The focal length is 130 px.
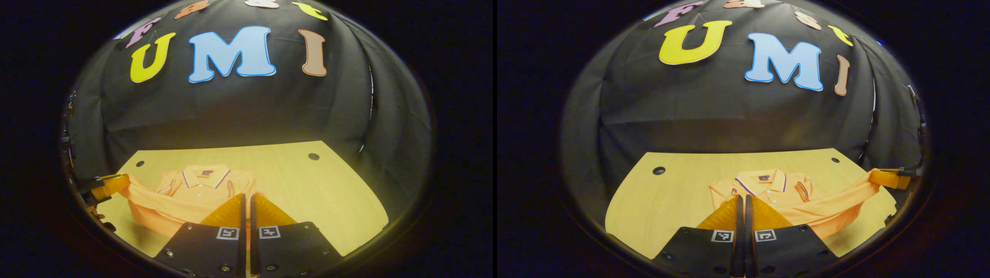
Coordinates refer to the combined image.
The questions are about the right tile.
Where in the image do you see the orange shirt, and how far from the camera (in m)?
(774,189), 0.364 m

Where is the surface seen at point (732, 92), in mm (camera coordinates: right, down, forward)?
(-47, -229, 460)

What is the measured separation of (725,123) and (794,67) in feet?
1.413

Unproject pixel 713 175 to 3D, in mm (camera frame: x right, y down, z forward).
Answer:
(-108, 138, 431)

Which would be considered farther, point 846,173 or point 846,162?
point 846,162

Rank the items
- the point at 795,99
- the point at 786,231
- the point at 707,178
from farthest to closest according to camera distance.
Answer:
the point at 795,99, the point at 707,178, the point at 786,231

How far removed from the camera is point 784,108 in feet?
1.698

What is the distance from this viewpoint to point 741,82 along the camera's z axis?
1.457ft

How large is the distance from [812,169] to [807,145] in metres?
0.211

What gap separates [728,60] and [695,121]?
0.325 m

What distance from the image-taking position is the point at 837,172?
45.1cm

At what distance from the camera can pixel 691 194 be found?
32.9 centimetres

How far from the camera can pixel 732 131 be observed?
538mm

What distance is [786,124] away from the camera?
0.562 m

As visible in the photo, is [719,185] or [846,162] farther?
[846,162]

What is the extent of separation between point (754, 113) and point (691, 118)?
0.896 feet

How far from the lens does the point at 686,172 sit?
42.7cm

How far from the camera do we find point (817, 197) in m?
0.318
